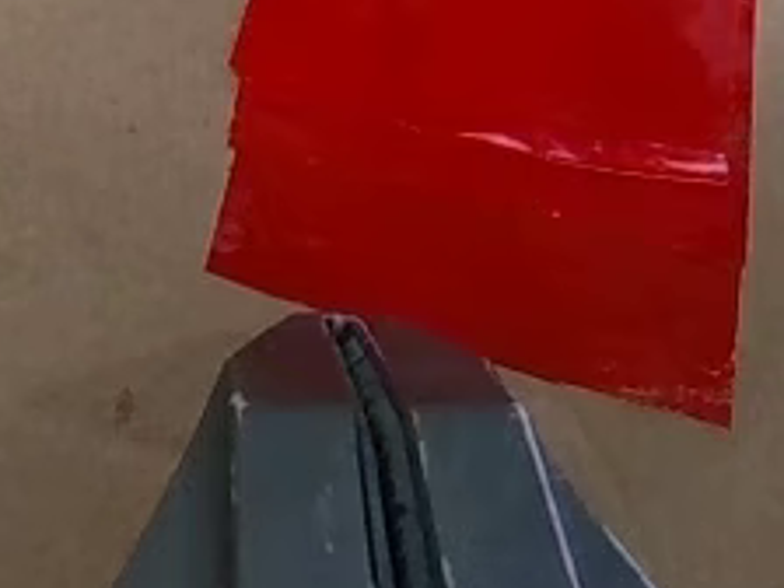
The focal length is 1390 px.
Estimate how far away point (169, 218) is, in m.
0.11
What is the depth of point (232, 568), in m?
0.06
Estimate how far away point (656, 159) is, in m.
0.12
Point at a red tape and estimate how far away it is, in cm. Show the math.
Location: (488, 138)
Opposite edges: (239, 36), (745, 173)
Size in pixels = √((745 - 239)² + (173 - 36)²) = 524 px
True size ≈ 4.6 cm
Distance from the camera = focal length · true size / size in pixels = 1390 · 4.6 / 524 = 12.2 cm
